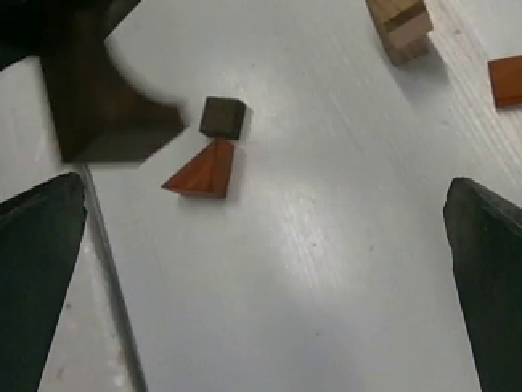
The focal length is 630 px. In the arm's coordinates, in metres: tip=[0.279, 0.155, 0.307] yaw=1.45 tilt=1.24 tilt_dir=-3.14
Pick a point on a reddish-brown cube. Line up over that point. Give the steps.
Reddish-brown cube: at (514, 74)
Where the gripper would land: (443, 285)
Offset right in the image ≈ 0.060 m
Offset up in the image ≈ 0.133 m
Image right, in the arm's axes = (cos(yaw), sin(yaw)) = (cos(1.45), sin(1.45)) = (0.121, 0.993)
Image up, in the arm's axes = (-sin(yaw), cos(yaw)) = (-0.993, 0.121)
Move = offset right × image right + offset up × image up = 0.060 × (0.121, 0.993) + 0.133 × (-0.993, 0.121) = (-0.125, 0.076) m
Goal = tip + move = (0.279, 0.155) + (-0.125, 0.076) = (0.154, 0.231) m
Length of the move = √((-0.125)² + 0.076²) = 0.146 m
Lined up to begin with (within 0.02 m)? 0.146 ≥ 0.02, so no
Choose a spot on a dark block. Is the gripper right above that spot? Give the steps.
Dark block: at (225, 113)
Where the gripper would land: (443, 285)
Offset right in the image ≈ -0.154 m
Offset up in the image ≈ 0.133 m
Image right, in the arm's axes = (cos(yaw), sin(yaw)) = (cos(1.45), sin(1.45)) = (0.121, 0.993)
Image up, in the arm's axes = (-sin(yaw), cos(yaw)) = (-0.993, 0.121)
Move = offset right × image right + offset up × image up = -0.154 × (0.121, 0.993) + 0.133 × (-0.993, 0.121) = (-0.151, -0.137) m
Goal = tip + move = (0.279, 0.155) + (-0.151, -0.137) = (0.128, 0.018) m
Length of the move = √((-0.151)² + (-0.137)²) = 0.204 m
Lined up (within 0.02 m)? 0.204 ≥ 0.02, so no
